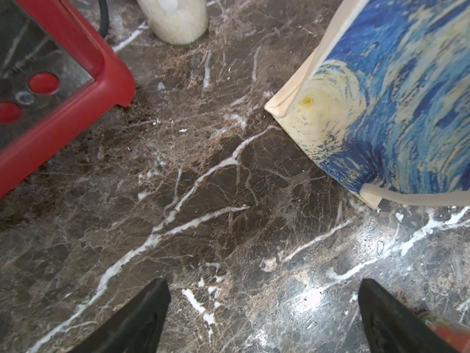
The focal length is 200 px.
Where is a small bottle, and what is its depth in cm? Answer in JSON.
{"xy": [177, 18], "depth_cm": 18.6}
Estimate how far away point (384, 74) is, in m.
0.135
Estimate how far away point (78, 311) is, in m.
0.165
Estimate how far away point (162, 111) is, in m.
0.200
